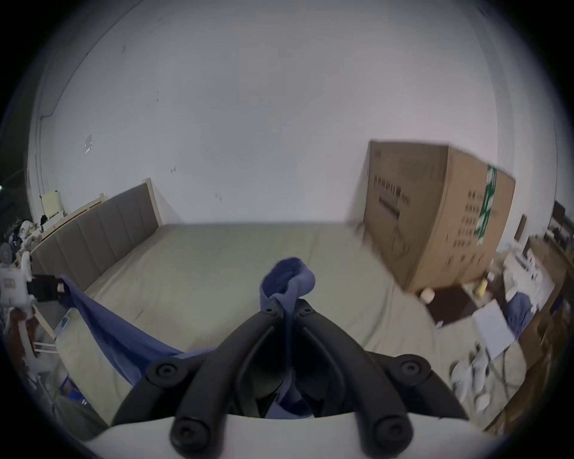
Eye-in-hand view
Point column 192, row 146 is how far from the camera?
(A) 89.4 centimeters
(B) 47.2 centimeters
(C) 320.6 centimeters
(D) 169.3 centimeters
A

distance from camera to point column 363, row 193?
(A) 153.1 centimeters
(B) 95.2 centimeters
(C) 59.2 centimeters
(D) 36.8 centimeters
B

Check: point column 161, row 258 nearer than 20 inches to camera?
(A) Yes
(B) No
B

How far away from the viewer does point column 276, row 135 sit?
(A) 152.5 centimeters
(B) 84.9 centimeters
B

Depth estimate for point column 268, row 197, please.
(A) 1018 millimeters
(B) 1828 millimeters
A

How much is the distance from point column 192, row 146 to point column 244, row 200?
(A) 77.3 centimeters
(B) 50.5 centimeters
B

